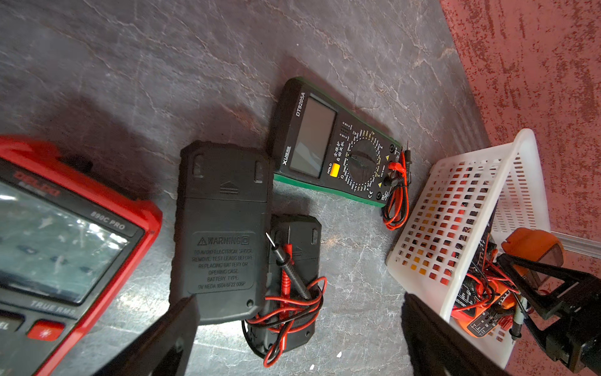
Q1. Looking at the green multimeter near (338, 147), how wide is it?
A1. 7.9 cm

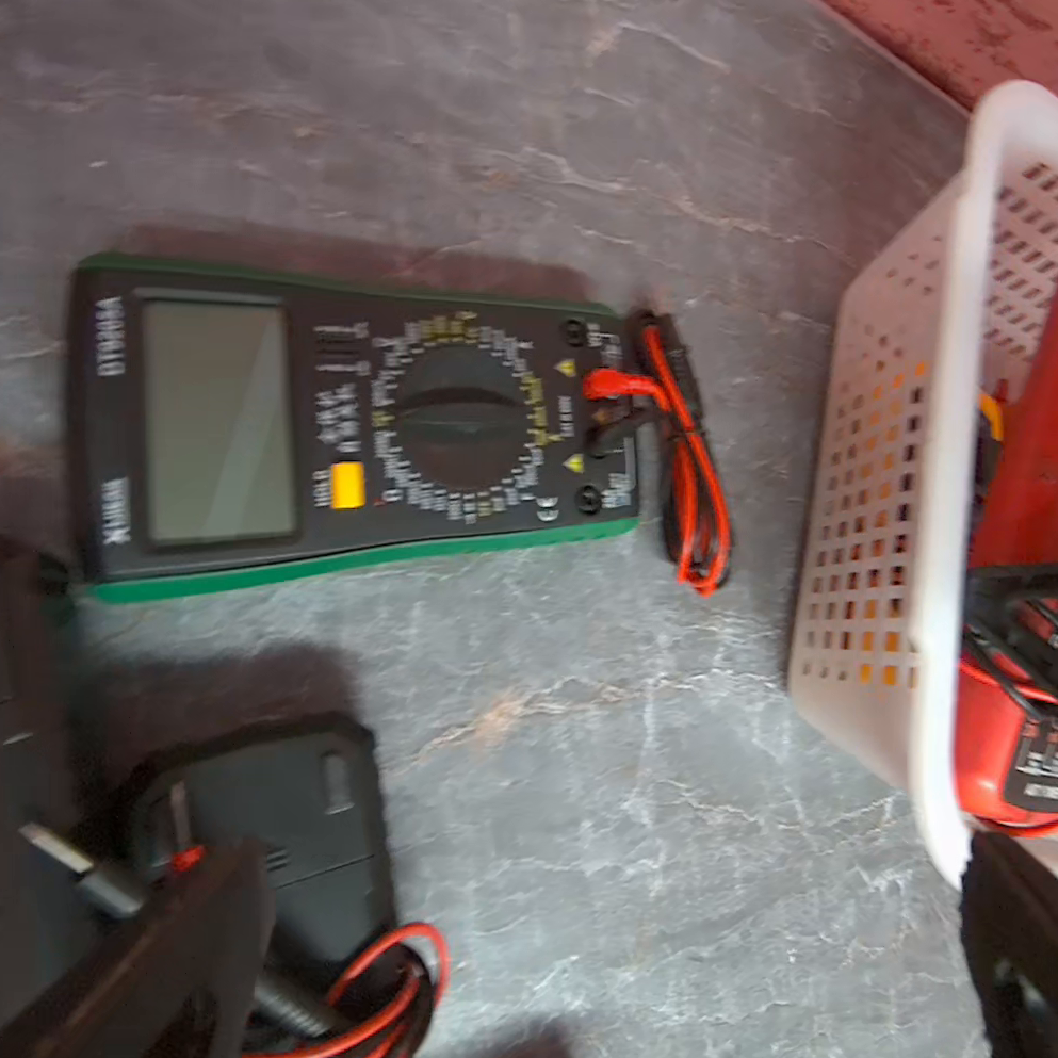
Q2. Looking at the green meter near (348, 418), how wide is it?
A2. 7.8 cm

